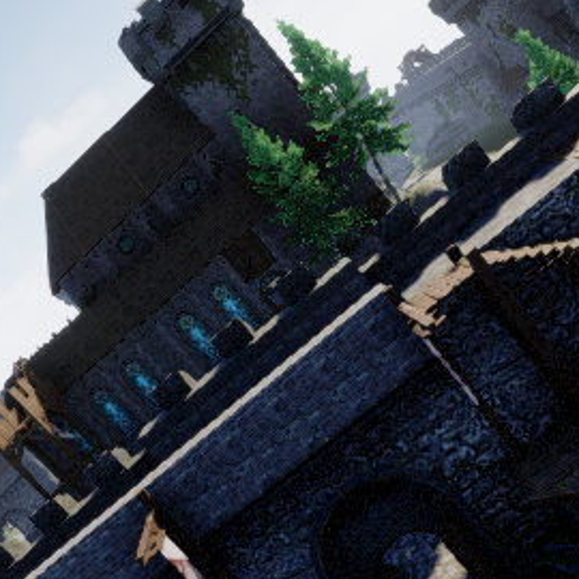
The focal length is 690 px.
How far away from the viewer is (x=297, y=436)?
69.4 ft

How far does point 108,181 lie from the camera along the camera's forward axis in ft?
159

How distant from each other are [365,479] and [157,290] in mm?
26772

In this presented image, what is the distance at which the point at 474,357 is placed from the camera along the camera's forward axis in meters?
21.8

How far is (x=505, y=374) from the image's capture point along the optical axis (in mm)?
21995

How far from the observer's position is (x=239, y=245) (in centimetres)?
4481

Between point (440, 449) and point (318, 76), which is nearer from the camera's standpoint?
point (440, 449)

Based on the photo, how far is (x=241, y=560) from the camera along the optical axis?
22.0 meters

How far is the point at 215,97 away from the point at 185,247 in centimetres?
1018

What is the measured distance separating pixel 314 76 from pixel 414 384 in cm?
2507

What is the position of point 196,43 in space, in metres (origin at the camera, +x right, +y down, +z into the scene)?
(-6.35, -15.64, 46.35)

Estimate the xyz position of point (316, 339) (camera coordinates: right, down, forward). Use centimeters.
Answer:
(72, 164, 2135)

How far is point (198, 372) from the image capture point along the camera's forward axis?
4572 cm

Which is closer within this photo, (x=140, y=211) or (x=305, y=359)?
(x=305, y=359)

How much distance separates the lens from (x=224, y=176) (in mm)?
47671

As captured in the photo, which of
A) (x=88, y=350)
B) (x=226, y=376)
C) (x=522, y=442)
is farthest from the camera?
(x=88, y=350)

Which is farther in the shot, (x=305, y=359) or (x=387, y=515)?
(x=387, y=515)

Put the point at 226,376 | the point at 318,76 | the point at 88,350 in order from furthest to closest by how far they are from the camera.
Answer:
the point at 88,350 → the point at 318,76 → the point at 226,376

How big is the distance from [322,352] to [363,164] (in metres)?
22.2

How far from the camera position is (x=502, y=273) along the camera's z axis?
21.6 metres

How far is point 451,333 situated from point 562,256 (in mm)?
3761

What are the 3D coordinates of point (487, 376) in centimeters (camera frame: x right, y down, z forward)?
(600, 281, 2195)

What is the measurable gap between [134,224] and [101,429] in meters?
14.5
